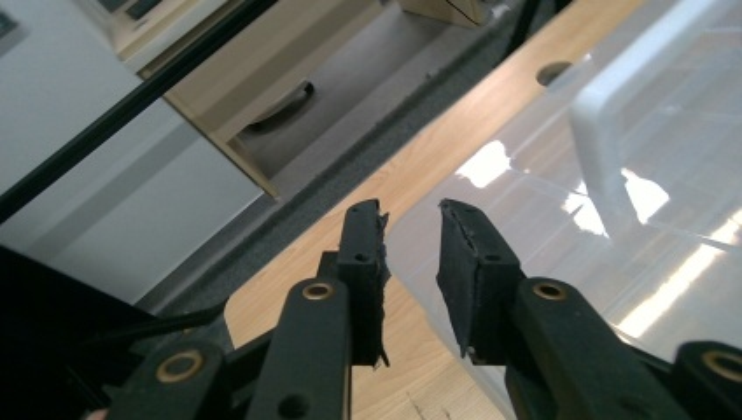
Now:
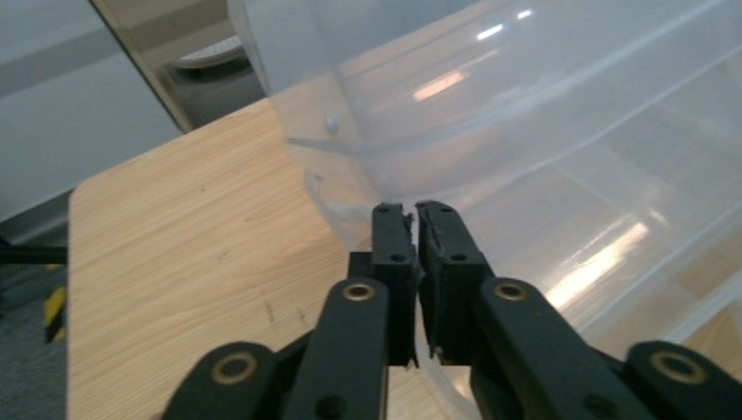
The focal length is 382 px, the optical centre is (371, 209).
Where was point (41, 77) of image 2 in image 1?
[146, 176]
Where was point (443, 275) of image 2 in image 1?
on the gripper
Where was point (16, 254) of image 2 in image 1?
[162, 327]
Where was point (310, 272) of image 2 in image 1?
[443, 370]
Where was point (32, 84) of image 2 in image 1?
[141, 184]
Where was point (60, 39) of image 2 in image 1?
[154, 141]
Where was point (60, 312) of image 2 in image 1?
hidden
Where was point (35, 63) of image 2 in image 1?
[140, 166]
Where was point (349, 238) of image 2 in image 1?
hidden
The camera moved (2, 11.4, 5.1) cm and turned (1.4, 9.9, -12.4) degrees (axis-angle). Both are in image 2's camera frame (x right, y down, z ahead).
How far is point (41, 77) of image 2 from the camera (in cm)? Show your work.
Same point in image 1: (146, 176)
Lens distortion: small
With the camera's turn undone = (146, 176) rotated by (-1.4, -9.9, 12.4) degrees = (61, 121)
Shift in y = 121 - 77 = 44 px
Pixels from centre = 121 - 209 = -88 px
Depth = (focal length * move down - pixels from centre * move ahead) / shift = (382 * 11.4 - (-88) * 5.1) / 44 = (4354.8 - (-448.8)) / 44 = 4803.6 / 44 = 109.2 cm
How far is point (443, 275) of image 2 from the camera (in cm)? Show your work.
Same point in image 1: it moves with the camera, so can't triangulate
Depth ~ 8.0 cm
